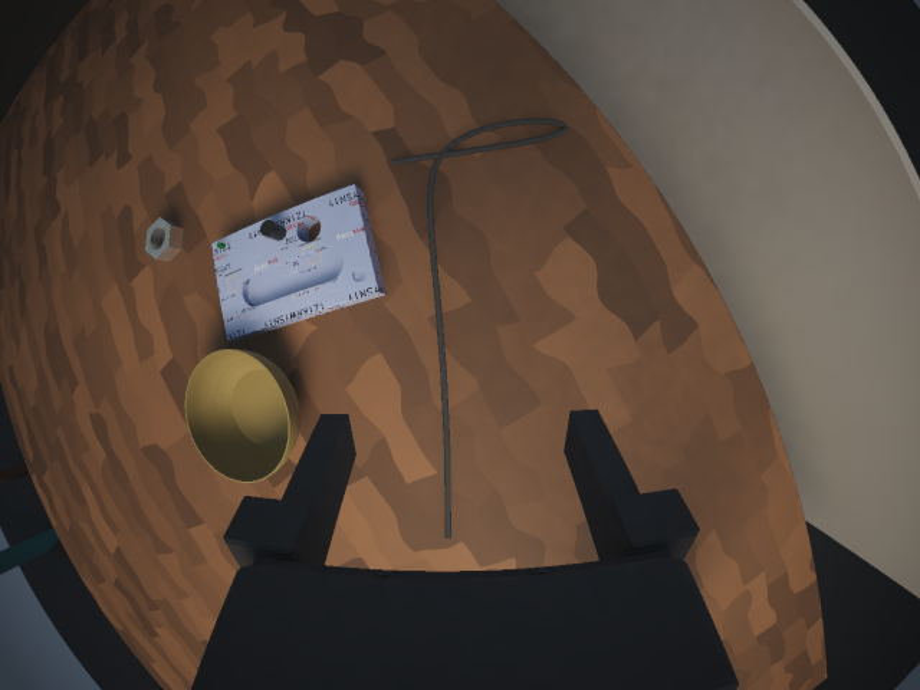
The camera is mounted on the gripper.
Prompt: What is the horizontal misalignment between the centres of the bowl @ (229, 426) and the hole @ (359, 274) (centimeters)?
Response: around 15.3 centimeters

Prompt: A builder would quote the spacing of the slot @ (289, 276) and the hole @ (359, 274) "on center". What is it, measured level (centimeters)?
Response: around 6.2 centimeters

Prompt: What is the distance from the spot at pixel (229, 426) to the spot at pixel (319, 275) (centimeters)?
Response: around 16.8 centimeters

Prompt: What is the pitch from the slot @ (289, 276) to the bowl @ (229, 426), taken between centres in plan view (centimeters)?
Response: around 12.1 centimeters

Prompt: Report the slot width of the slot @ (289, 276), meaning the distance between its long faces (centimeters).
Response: around 2.9 centimeters

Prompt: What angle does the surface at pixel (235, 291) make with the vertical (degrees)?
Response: around 89°

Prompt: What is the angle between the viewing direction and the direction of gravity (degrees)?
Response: around 6°

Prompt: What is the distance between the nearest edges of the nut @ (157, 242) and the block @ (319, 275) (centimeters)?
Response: around 6.2 centimeters

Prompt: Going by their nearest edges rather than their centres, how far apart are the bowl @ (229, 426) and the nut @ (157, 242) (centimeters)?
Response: around 13.4 centimeters

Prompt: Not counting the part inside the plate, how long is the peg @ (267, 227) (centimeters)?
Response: around 2.0 centimeters

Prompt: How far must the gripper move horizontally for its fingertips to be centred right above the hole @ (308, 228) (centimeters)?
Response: around 18.3 centimeters

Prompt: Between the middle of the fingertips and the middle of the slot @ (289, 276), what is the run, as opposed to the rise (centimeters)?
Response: around 17.4 centimeters

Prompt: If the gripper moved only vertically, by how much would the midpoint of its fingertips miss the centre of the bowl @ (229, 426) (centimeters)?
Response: around 19.7 centimeters

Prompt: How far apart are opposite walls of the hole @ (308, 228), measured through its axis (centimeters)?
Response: around 2.3 centimeters

